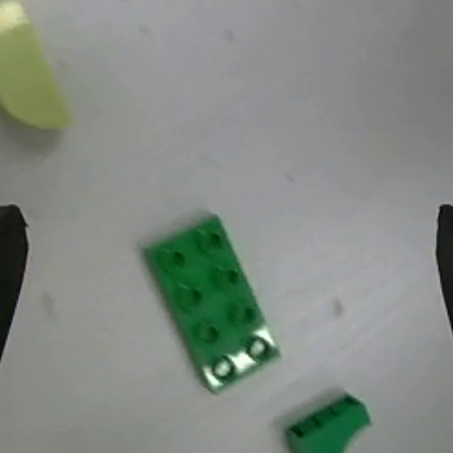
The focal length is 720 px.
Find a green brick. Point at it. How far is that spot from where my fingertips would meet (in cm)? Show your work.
Where the fingertips would meet: at (225, 221), depth ≈ 14.9 cm
Green brick: at (197, 269), depth ≈ 28.0 cm
Ahead = object depth − fingertip depth = 28.0 − 14.9 = 13.1 cm
Right of the fingertips ≈ -1.6 cm
Down from the fingertips ≈ 3.3 cm
Straight-line distance = √(ahead² + right² + down²) = √(13.1² + (-1.6)² + 3.3²) = 13.6 cm
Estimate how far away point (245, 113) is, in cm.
29.7
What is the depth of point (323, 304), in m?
0.305
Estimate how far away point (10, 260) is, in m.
0.143
